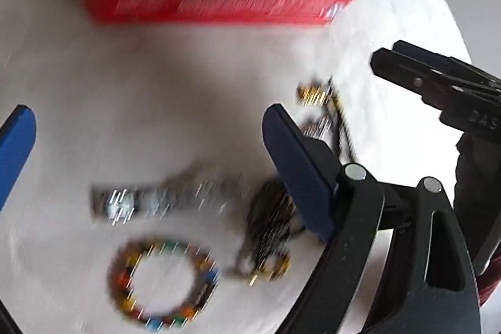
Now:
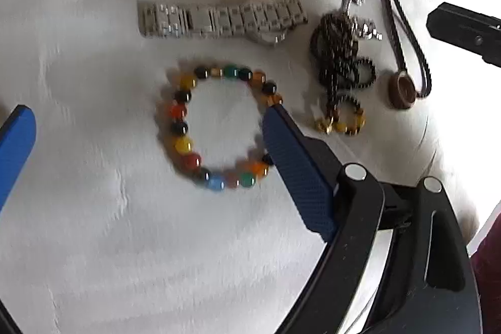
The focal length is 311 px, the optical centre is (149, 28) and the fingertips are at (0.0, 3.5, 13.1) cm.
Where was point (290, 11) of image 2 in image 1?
[233, 185]
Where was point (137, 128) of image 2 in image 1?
[92, 290]
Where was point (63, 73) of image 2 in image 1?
[30, 254]
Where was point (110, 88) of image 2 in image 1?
[69, 264]
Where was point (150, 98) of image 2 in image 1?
[102, 270]
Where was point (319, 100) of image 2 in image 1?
[249, 255]
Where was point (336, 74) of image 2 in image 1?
[268, 232]
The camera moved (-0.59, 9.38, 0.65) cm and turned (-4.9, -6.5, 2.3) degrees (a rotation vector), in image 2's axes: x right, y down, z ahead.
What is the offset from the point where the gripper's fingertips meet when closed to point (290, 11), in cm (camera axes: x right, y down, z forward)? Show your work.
Same point in image 1: (233, 185)
Lens distortion: too large to triangulate
Depth ≈ 16.5 cm
Right of the camera ≈ 8.1 cm
Down from the camera ≈ -1.0 cm
Offset = (right, down, depth) - fingertips = (8.1, -1.0, 16.5) - (0.0, 3.5, 13.1) = (8.1, -4.5, 3.4) cm
Between the fingers? no
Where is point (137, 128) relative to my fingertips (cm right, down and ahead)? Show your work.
Same point in image 1: (92, 290)
Lens distortion: too large to triangulate
Depth ≈ 13.5 cm
Right of the camera ≈ -0.6 cm
Down from the camera ≈ 4.5 cm
Offset = (right, down, depth) - fingertips = (-0.6, 4.5, 13.5) - (0.0, 3.5, 13.1) = (-0.6, 1.0, 0.4) cm
Between the fingers? maybe
